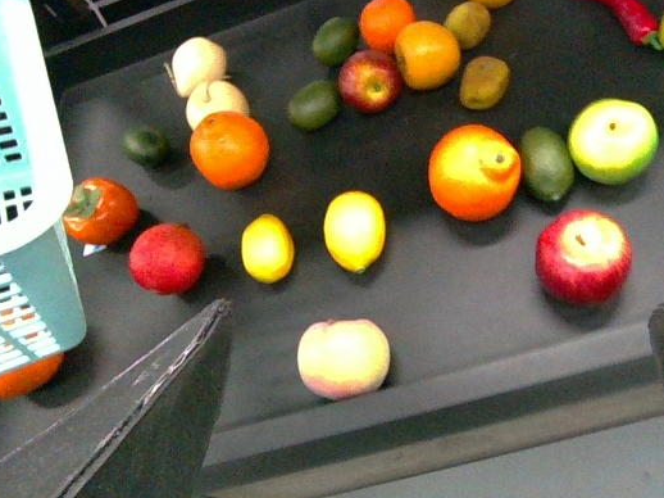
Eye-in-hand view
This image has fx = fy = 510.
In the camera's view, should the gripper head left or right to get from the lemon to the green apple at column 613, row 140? right
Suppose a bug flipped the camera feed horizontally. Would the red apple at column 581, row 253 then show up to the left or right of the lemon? left
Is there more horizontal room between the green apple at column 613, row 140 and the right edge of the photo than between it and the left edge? no
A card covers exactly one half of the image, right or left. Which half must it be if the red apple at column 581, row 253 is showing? left
